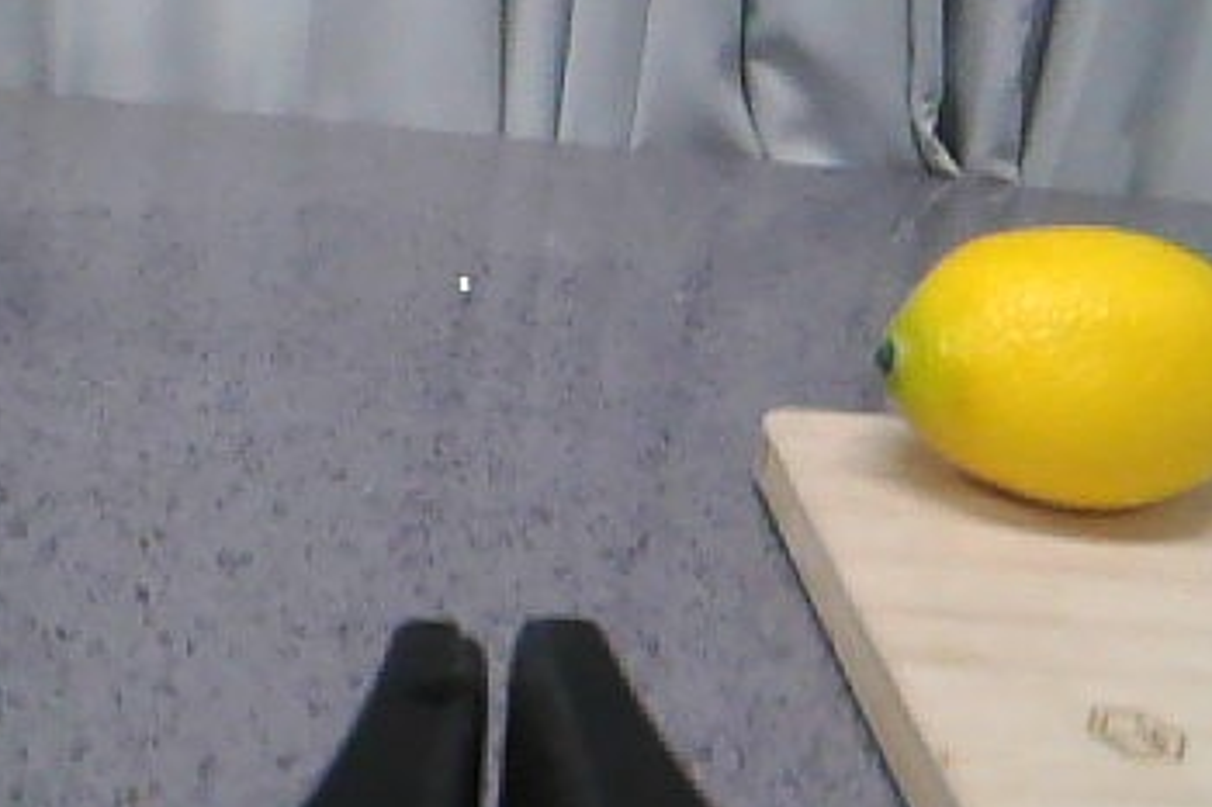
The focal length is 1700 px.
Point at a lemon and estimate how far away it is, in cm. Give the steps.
Location: (1078, 361)
Opposite edges: (1073, 226), (1073, 507)
Size in pixels = 507 − 226 = 281 px
Actual size ≈ 6.3 cm
Distance from the camera = focal length × actual size ÷ size in pixels = 1700 × 6.3 ÷ 281 = 38.1 cm
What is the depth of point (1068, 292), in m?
0.370
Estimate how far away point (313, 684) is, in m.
0.329
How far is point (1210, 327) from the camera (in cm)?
37.1
